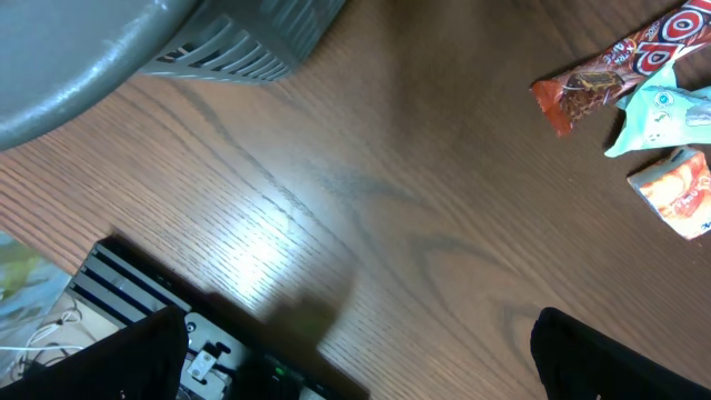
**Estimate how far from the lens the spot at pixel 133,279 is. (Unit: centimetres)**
33.3

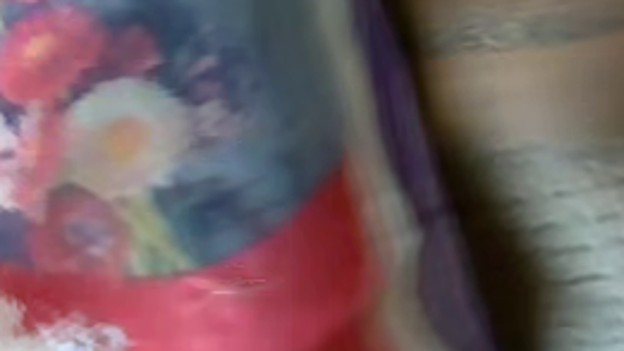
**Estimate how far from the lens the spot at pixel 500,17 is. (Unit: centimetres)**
12.4

